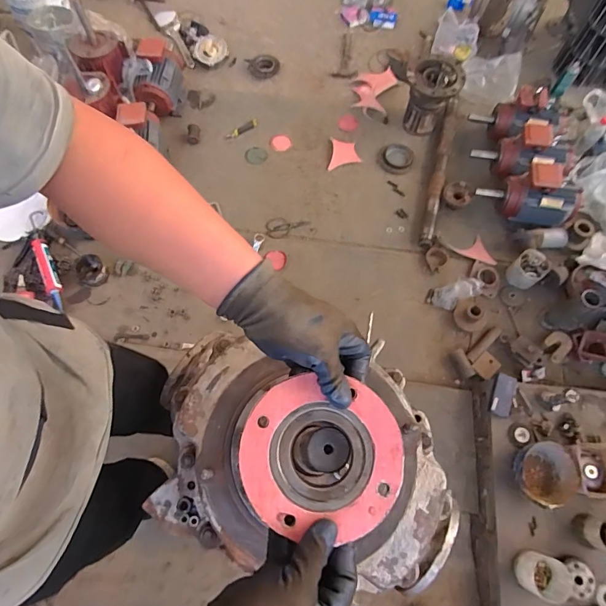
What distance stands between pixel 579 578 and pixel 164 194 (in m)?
1.448

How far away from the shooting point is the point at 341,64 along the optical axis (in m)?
1.989

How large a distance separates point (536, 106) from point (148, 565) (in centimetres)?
215.5

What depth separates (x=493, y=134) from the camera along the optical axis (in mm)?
1794

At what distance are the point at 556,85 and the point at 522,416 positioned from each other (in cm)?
155.5

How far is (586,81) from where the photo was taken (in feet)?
6.524

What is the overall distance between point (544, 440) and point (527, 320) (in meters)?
0.479

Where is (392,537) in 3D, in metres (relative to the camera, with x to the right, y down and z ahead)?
(0.134, 0.350, 0.610)

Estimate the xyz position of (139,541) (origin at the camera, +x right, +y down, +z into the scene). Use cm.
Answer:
(-50.6, 74.0, 126.6)

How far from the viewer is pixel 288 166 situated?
175.5 centimetres

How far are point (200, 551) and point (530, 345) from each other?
127.8 cm

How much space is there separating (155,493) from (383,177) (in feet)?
4.896

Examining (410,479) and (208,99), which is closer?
(410,479)

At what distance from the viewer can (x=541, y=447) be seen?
1.263 metres

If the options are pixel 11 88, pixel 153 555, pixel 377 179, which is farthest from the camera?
pixel 377 179

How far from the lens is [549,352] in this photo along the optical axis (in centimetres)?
146.3

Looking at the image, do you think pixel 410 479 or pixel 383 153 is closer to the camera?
pixel 410 479

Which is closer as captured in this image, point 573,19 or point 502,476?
point 502,476

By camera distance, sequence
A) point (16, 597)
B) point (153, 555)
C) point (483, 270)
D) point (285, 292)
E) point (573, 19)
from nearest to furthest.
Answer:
point (285, 292) < point (16, 597) < point (153, 555) < point (483, 270) < point (573, 19)

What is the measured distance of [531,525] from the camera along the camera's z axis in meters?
1.208

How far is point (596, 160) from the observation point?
1.714 meters

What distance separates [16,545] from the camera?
0.479m

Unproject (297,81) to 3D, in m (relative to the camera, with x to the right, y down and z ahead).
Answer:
(-0.027, -1.039, 1.914)
